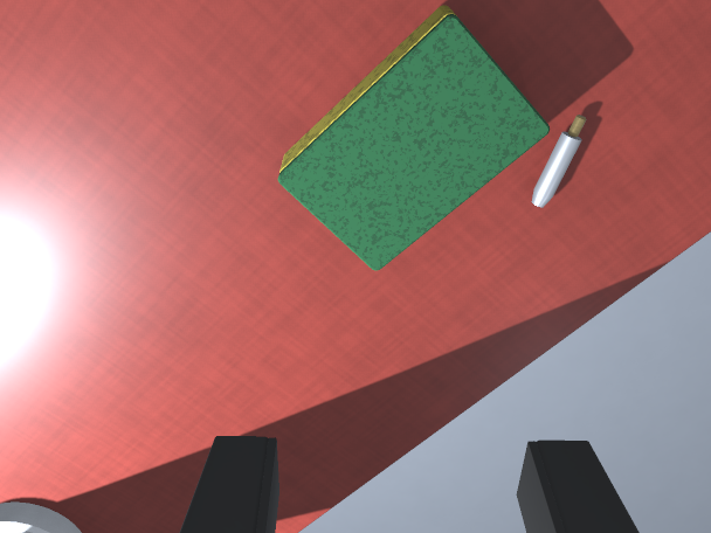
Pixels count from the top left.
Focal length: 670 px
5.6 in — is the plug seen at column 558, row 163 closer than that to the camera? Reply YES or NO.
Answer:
NO
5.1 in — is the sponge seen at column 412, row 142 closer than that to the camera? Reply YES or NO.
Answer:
NO
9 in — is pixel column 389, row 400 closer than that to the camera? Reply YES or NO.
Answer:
NO
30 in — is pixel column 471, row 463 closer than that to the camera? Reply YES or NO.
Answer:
NO
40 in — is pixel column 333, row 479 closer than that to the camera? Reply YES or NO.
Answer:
YES
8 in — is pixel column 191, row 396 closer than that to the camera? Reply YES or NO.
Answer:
NO
